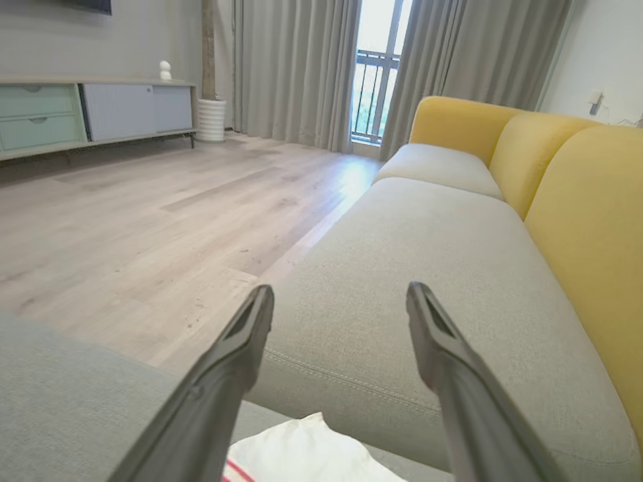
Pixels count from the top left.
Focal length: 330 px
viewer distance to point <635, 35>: 137 centimetres.
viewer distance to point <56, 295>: 98 centimetres.
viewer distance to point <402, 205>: 97 centimetres.
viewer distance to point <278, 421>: 32 centimetres.
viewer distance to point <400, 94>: 318 centimetres.
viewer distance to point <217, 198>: 188 centimetres.
